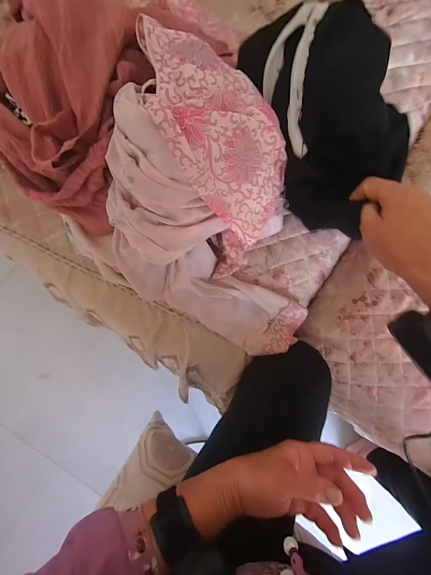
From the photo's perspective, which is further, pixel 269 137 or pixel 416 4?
pixel 416 4

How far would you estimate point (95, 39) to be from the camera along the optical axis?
23.6cm

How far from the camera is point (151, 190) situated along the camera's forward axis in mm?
246

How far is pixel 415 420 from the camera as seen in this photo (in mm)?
381

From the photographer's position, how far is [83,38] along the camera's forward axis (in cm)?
23.2

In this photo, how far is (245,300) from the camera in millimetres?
362

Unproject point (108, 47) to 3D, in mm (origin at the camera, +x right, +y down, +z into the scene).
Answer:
(-95, -214, 241)

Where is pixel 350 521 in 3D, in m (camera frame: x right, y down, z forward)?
(0.132, 0.228, 0.255)

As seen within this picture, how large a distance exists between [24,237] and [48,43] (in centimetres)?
22.9

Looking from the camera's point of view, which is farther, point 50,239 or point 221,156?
point 50,239

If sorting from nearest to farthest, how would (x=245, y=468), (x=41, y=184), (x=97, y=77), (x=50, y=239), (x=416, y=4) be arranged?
(x=97, y=77)
(x=245, y=468)
(x=41, y=184)
(x=50, y=239)
(x=416, y=4)

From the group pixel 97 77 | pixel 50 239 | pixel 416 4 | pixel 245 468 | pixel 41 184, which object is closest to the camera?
pixel 97 77

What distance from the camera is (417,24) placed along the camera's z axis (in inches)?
16.91

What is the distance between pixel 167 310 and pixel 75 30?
0.291 m

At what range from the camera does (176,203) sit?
0.856 ft

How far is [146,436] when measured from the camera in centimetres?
49.3

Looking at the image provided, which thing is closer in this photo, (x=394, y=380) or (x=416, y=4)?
(x=394, y=380)

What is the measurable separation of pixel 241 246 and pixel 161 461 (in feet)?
1.289

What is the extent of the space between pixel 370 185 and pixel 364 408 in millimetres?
325

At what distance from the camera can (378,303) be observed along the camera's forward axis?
0.387 m

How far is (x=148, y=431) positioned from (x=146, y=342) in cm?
22.4

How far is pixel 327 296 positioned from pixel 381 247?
163 mm

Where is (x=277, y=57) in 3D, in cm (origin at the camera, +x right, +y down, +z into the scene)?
(7.3, -26.6, 30.7)
